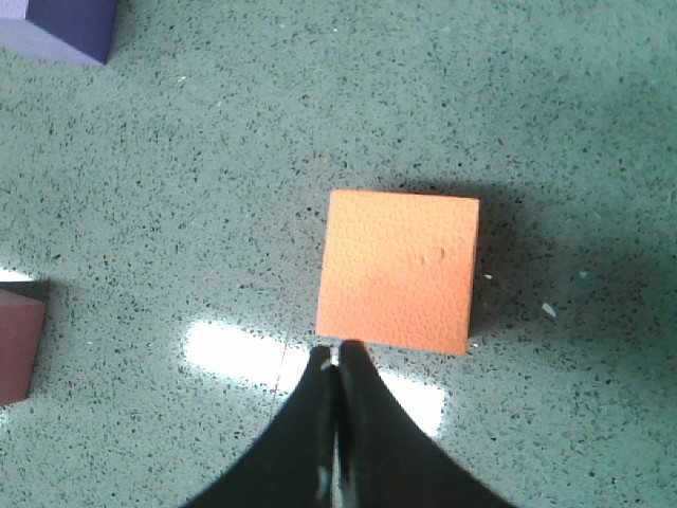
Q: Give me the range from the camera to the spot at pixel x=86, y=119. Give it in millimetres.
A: 317
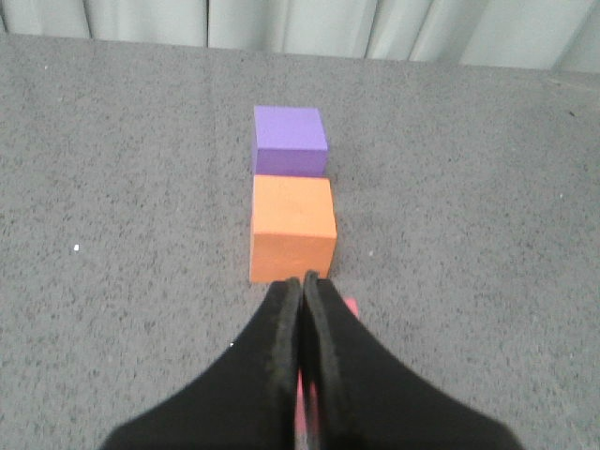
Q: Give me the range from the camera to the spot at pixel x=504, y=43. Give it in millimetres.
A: 653
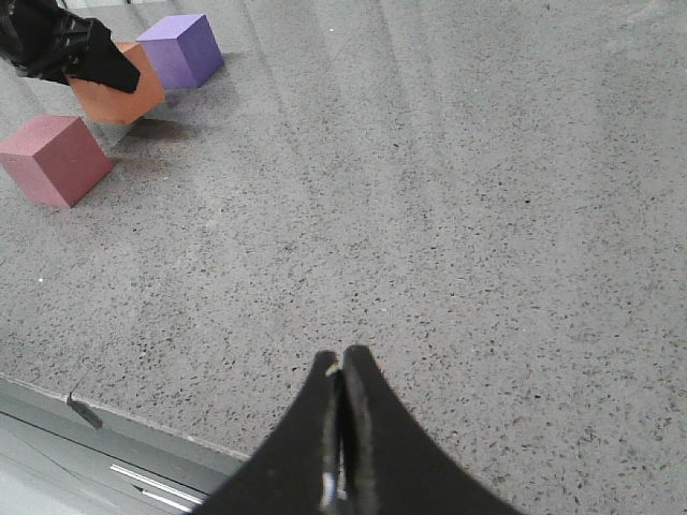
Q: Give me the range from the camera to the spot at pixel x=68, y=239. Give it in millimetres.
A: 452
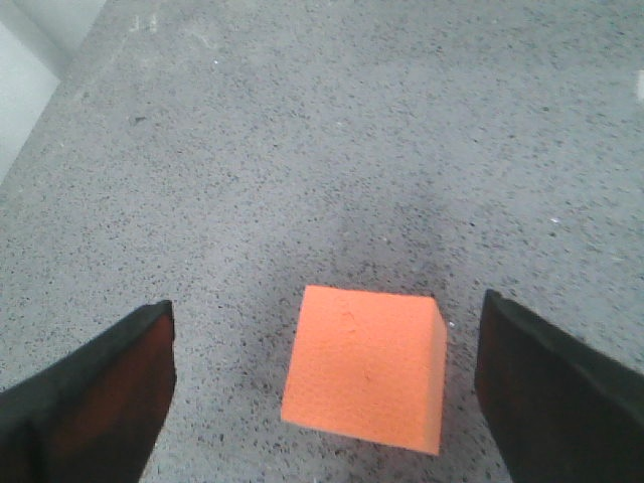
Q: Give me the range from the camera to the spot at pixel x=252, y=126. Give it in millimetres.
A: 369
